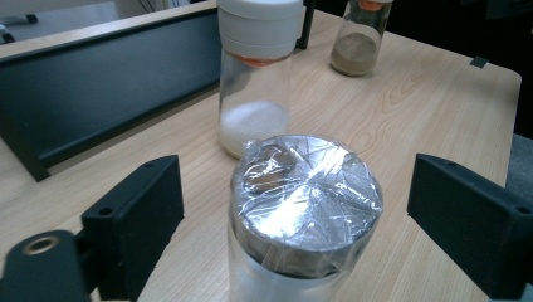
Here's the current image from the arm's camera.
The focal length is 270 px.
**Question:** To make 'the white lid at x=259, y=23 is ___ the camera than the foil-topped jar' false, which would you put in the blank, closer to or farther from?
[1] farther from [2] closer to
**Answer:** [2]

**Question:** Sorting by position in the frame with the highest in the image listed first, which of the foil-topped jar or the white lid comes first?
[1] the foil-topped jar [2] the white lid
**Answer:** [2]

